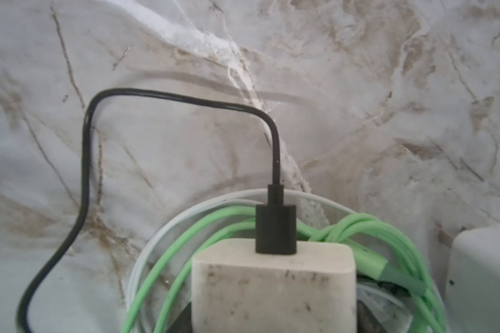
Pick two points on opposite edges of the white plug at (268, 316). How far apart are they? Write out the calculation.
Real size ≈ 5.0 cm
Endpoints: (192, 316), (356, 316)
Size in the image = 356 - 192 = 164 px
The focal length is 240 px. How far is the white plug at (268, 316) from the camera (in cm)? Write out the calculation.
Distance from the camera = focal length · real size / size in the image = 240 · 5.0 / 164 = 7.3 cm
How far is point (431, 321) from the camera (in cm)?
10.3
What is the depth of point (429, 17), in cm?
13.9
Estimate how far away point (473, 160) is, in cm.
13.2
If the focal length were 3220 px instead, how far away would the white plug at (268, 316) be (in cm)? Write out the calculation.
Distance from the camera = focal length · real size / size in the image = 3220 · 5.0 / 164 = 98.2 cm
